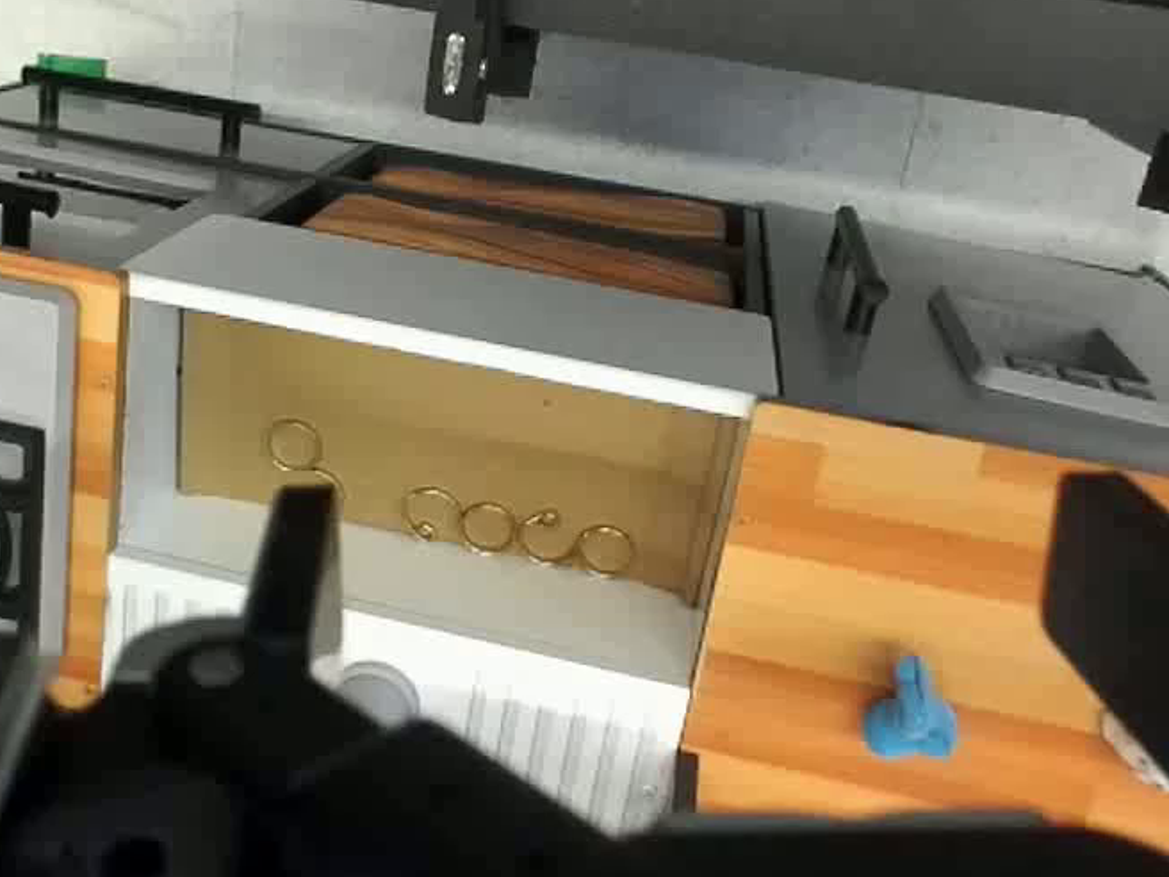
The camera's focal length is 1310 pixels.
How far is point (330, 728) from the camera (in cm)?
10.0
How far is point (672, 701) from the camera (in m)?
0.72
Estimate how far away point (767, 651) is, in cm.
68.7
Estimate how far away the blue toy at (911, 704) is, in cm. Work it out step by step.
Actual span ≈ 5.1 cm
Edges: (911, 655), (911, 754)
Span in pixels = 754 - 655 = 99 px
Depth = focal length · actual span / span in pixels = 1310 · 5.1 / 99 = 67.5 cm
